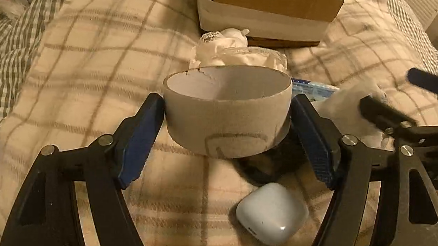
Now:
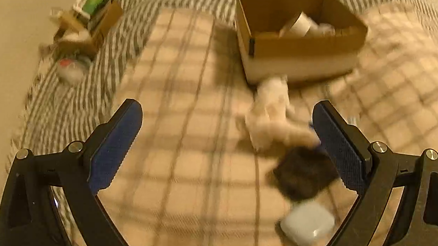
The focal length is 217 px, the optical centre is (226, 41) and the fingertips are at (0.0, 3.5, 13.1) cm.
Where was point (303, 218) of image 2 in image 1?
[266, 207]
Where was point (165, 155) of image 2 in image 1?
[87, 98]
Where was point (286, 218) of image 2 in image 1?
[243, 205]
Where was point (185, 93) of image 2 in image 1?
[126, 29]
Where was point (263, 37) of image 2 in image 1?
out of view
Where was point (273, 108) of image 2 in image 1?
[228, 54]
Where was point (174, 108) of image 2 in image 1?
[109, 43]
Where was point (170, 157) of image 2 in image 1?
[93, 102]
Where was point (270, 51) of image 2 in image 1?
out of view
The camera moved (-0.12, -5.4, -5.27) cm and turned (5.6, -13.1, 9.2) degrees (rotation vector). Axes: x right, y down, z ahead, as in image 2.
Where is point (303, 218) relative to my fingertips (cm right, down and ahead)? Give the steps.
Match in image 1: (266, 207)
Lens distortion: too large to triangulate
Estimated depth ≈ 15.0 cm
Right of the camera ≈ 7.6 cm
Down from the camera ≈ 17.6 cm
Offset = (right, down, depth) - fingertips = (7.6, 17.6, 15.0) - (0.0, 3.5, 13.1) = (7.6, 14.1, 1.9) cm
Would the fingertips close on that exact spot? no
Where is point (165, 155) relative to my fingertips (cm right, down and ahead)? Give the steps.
Match in image 1: (87, 98)
Lens distortion: too large to triangulate
Estimated depth ≈ 22.7 cm
Right of the camera ≈ -7.3 cm
Down from the camera ≈ 13.7 cm
Offset = (right, down, depth) - fingertips = (-7.3, 13.7, 22.7) - (0.0, 3.5, 13.1) = (-7.3, 10.2, 9.6) cm
Would the fingertips close on that exact spot? no
